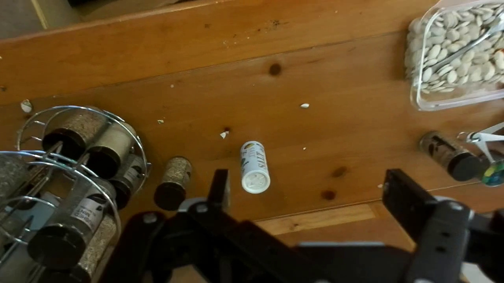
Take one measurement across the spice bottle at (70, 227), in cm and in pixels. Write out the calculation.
Physical size ~ 4.2 cm
Edge pixels: (53, 214), (89, 242)
Size in the image = sqrt((89 - 53)**2 + (242 - 214)**2) = 46 px
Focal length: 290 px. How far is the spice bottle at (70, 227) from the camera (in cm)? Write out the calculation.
Depth = focal length * physical size / size in the image = 290 * 4.2 / 46 = 26.5 cm
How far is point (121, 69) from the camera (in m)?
0.41
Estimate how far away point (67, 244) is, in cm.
25.3
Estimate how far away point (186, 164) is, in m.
0.47
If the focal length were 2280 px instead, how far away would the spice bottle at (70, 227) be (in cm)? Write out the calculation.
Depth = focal length * physical size / size in the image = 2280 * 4.2 / 46 = 208.2 cm
